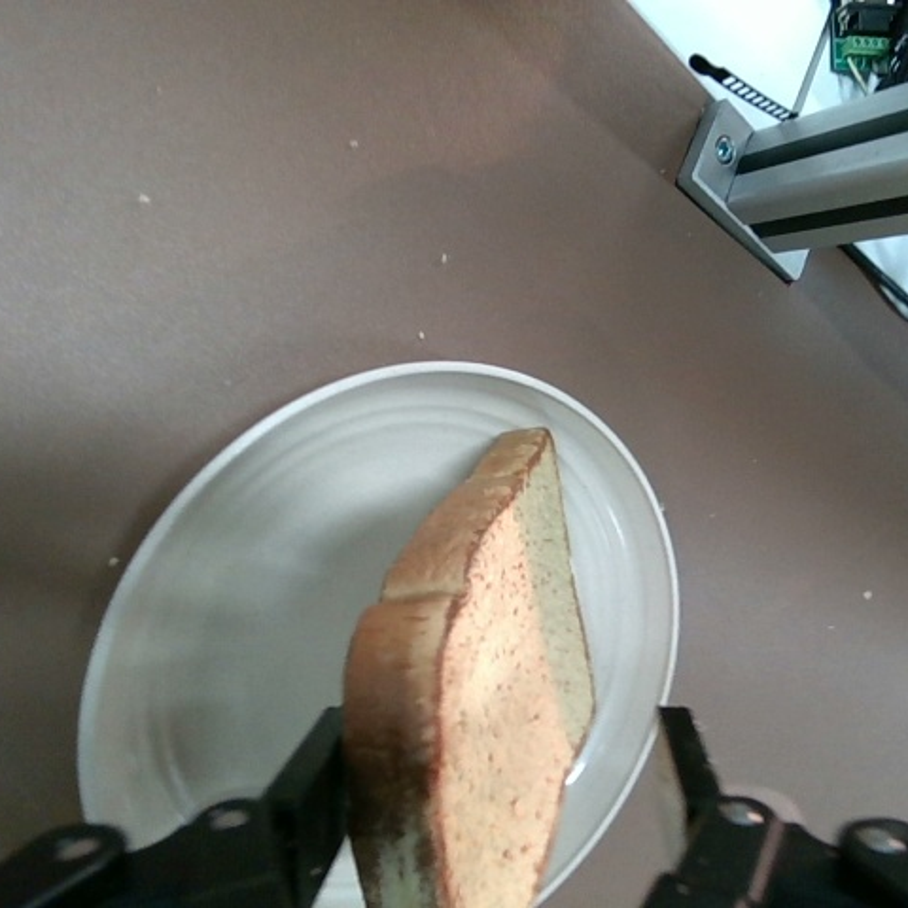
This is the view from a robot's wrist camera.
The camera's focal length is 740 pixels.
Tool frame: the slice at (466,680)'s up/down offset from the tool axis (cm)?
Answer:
up 2.1 cm
